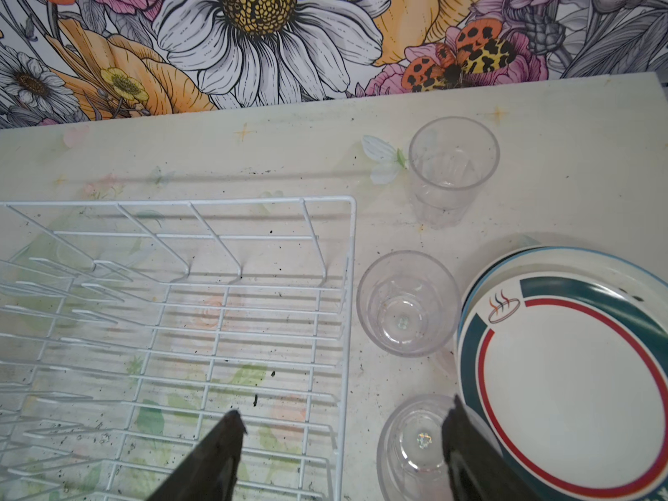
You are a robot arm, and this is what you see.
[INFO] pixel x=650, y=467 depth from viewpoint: 19.2 cm
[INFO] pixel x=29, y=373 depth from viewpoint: 36.2 cm
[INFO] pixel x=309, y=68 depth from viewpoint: 43.8 cm
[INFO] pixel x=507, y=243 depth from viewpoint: 31.9 cm
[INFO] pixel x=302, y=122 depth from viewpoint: 44.8 cm
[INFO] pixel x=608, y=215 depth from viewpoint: 31.1 cm
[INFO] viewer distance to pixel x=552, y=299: 25.3 cm
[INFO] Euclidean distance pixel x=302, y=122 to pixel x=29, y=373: 48.2 cm
